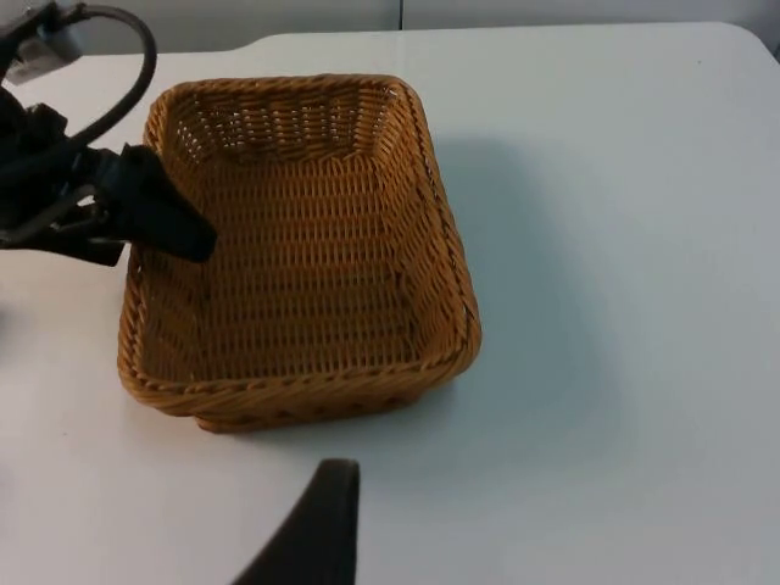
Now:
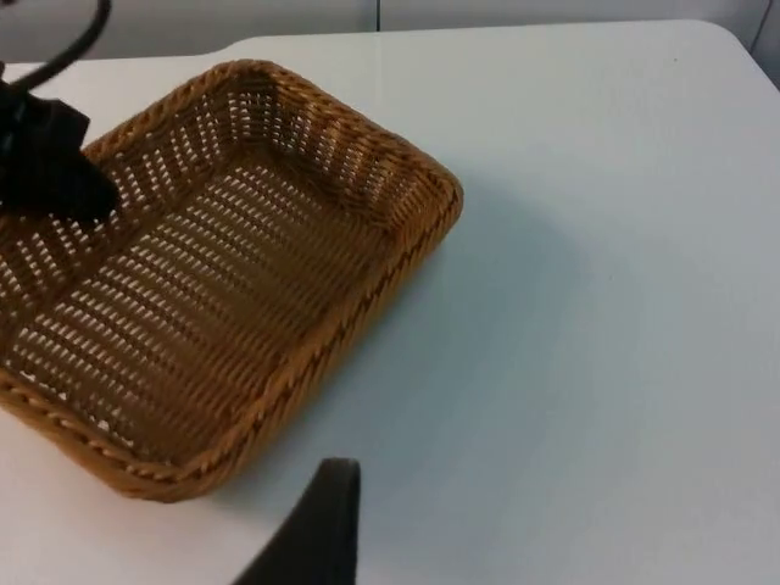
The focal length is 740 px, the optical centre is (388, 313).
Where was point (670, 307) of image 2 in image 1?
[692, 312]
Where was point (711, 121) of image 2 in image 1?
[735, 125]
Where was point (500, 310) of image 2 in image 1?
[518, 311]
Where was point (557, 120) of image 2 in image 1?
[579, 121]
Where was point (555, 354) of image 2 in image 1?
[573, 357]
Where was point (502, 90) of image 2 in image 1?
[524, 91]
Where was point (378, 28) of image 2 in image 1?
[400, 27]
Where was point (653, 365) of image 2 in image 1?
[673, 370]
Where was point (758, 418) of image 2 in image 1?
[779, 426]
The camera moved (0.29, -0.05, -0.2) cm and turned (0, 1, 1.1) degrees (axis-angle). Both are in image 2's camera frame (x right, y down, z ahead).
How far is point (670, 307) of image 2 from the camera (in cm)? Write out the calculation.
Match in image 1: (692, 312)
Lens distortion: small
With the camera's turn undone = (692, 312) rotated by (0, -1, -1.1) degrees = (677, 306)
Parallax in x = 677 - 670 = 7 px, too small to triangulate
Estimated depth: about 51.0 cm
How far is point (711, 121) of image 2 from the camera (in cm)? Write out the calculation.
Match in image 1: (735, 125)
Lens distortion: small
With the camera's turn undone = (735, 125) rotated by (0, -1, -1.1) degrees = (716, 120)
Parallax in x = 716 - 711 = 5 px, too small to triangulate
Estimated depth: about 65.1 cm
